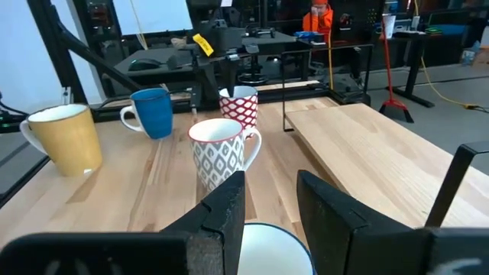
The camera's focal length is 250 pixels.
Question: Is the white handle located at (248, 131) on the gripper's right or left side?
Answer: left

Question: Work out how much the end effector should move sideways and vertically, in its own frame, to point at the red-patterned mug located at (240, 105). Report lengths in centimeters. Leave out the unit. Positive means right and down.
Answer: -3.0, 6.0

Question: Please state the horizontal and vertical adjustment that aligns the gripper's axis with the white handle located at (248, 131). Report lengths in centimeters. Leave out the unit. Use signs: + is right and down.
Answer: -1.2, 6.9

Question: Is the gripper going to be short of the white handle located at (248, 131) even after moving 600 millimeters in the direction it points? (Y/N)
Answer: N.

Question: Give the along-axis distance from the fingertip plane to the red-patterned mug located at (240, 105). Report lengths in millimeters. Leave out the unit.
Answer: 402

